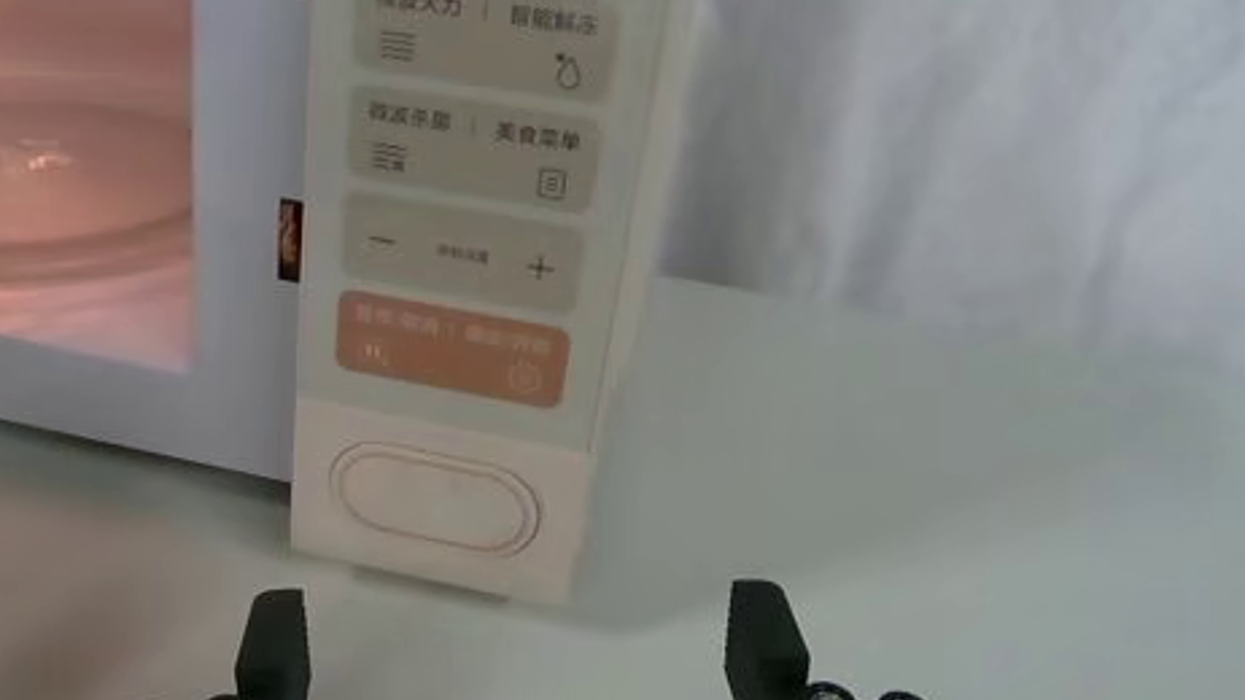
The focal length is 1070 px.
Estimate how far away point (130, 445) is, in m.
0.338
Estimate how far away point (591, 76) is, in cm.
23.3
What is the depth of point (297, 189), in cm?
26.3
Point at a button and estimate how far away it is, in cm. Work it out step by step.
Position in the image: (437, 496)
Opposite edges: (333, 478), (537, 517)
Size in pixels = √((537 - 333)² + (517 - 478)²) = 208 px
Physical size ≈ 5.6 cm
Distance from the camera = focal length × physical size / size in pixels = 1070 × 5.6 / 208 = 28.8 cm
